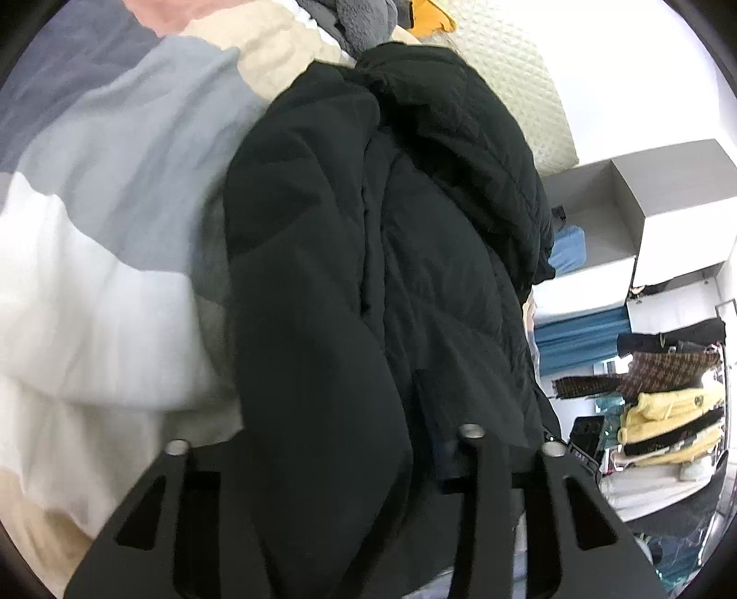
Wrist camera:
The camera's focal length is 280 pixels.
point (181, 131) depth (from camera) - 4 in.
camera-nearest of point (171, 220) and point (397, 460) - Point (397, 460).
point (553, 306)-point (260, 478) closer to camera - Point (260, 478).
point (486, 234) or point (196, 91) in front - Point (196, 91).
